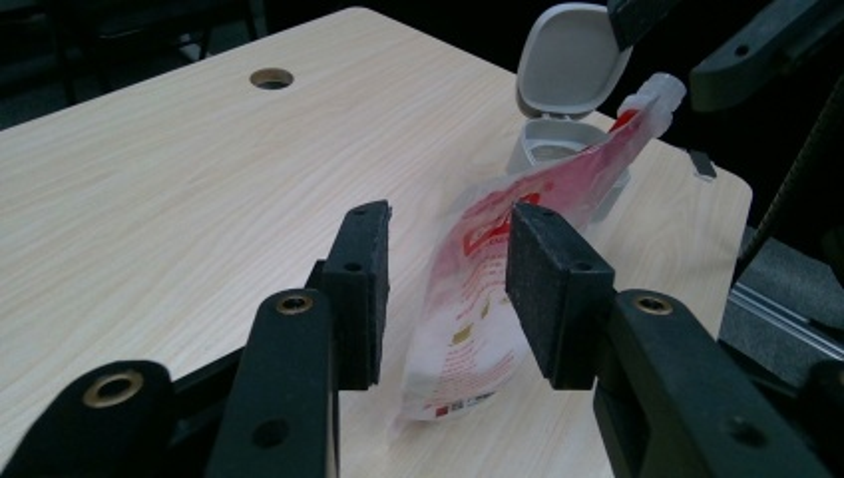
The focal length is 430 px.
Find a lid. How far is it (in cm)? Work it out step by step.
Position in the image: (572, 62)
Endpoints: (520, 59), (626, 59)
Apparent size = 626 - 520 = 106 px
Real size ~ 7.5 cm
Distance = focal length * real size / apparent size = 430 * 7.5 / 106 = 30.4 cm
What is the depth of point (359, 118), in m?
0.471
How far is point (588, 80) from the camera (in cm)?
32.0
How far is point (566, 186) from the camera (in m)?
0.153
